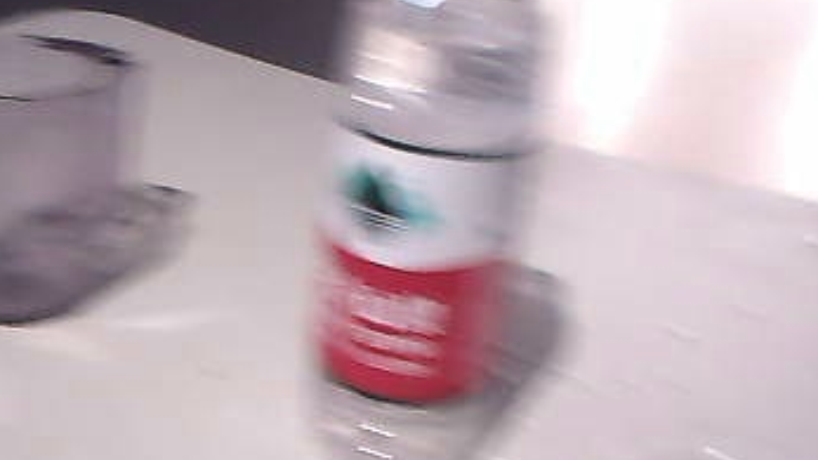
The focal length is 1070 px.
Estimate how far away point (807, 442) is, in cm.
42.4
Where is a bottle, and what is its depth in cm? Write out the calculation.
Position in the image: (434, 140)
Endpoints: (338, 124), (529, 149)
Apparent span = sqrt((529 - 338)^2 + (149 - 124)^2) = 193 px
Physical span: about 6.1 cm
Depth = focal length * physical span / apparent span = 1070 * 6.1 / 193 = 33.8 cm
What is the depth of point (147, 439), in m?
0.386
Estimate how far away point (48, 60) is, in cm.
45.8
